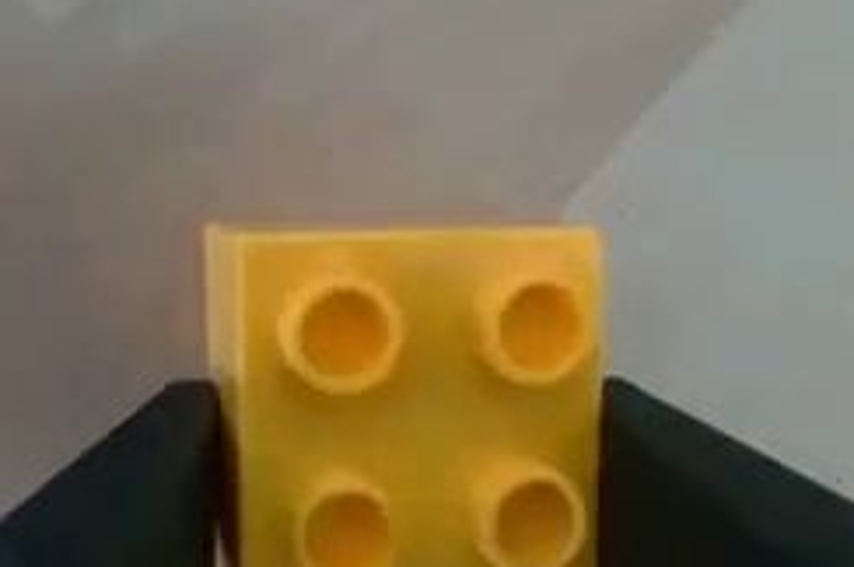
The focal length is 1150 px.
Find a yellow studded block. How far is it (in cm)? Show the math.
Position in the image: (404, 344)
Edge pixels: (225, 565), (589, 565)
Span in the image = 589 - 225 = 364 px
Real span ≈ 3.0 cm
Depth = focal length · real span / span in the image = 1150 · 3.0 / 364 = 9.5 cm
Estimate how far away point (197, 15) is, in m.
0.109
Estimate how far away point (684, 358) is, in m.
0.123
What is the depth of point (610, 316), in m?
0.120
